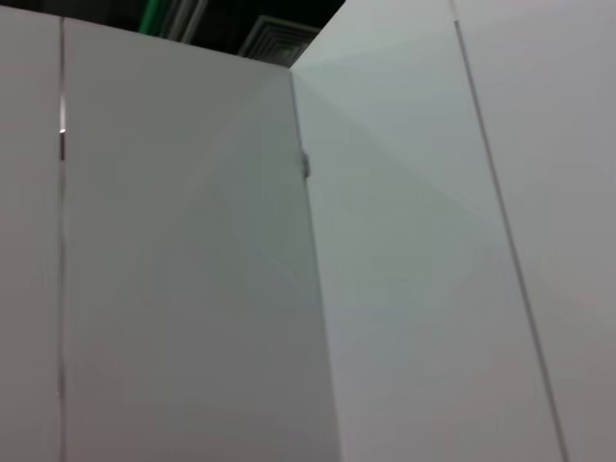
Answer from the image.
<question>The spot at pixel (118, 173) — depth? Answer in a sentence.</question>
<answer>The photo places the spot at pixel (118, 173) at a depth of 85.8 cm.</answer>
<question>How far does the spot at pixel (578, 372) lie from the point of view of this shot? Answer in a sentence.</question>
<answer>The distance between the camera and the spot at pixel (578, 372) comes out to 58.6 cm.</answer>
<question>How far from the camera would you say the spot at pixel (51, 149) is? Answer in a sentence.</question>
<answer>Along the camera's viewing axis, the spot at pixel (51, 149) is 81.9 cm out.</answer>
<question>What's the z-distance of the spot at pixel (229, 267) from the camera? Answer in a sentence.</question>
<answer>From the lens, the spot at pixel (229, 267) is about 90.6 cm away.</answer>
